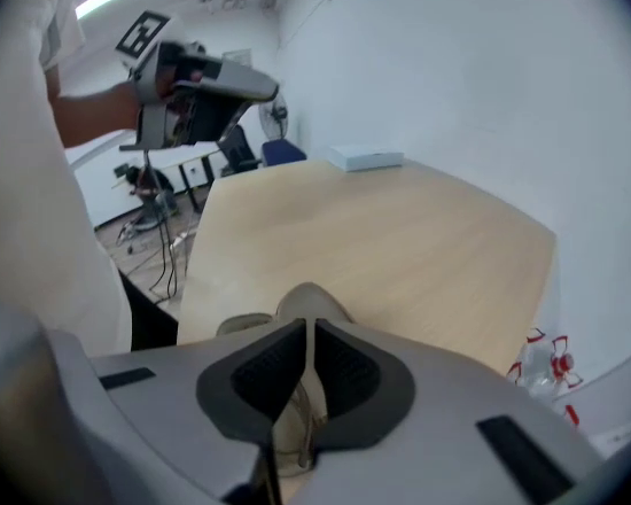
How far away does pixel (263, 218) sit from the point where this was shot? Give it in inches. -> 16.6
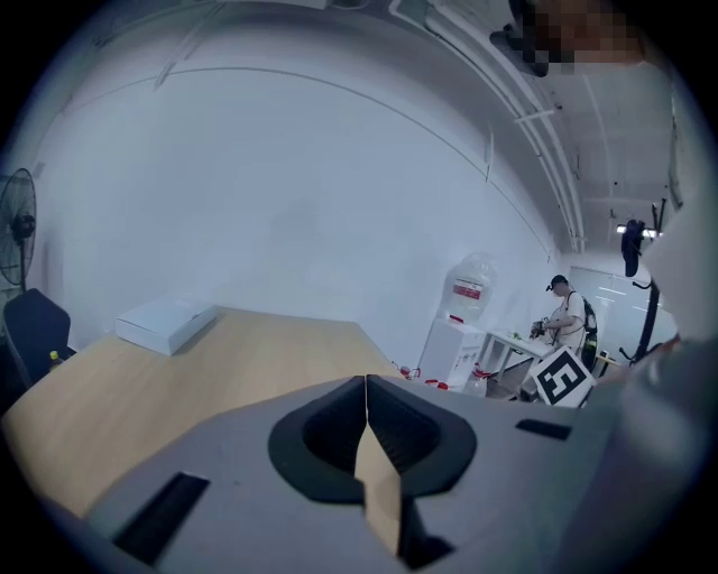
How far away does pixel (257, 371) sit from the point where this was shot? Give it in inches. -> 15.3
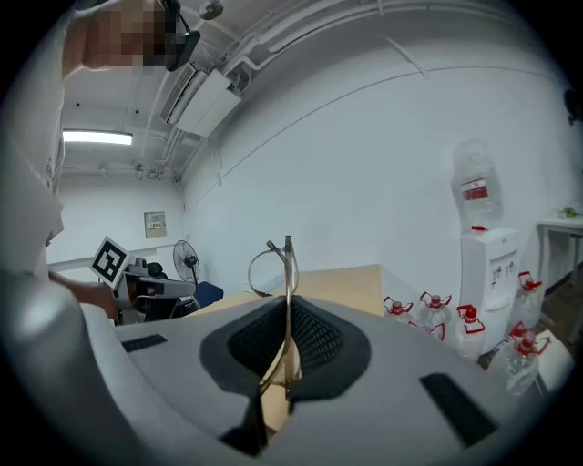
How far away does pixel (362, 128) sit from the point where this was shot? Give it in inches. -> 33.1
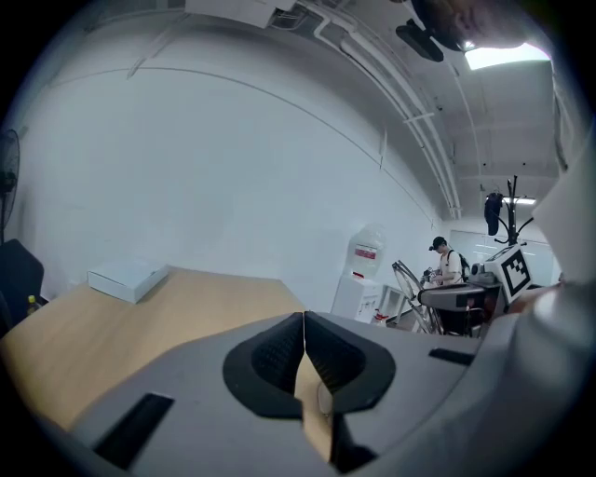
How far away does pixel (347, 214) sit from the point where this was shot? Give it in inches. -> 49.5
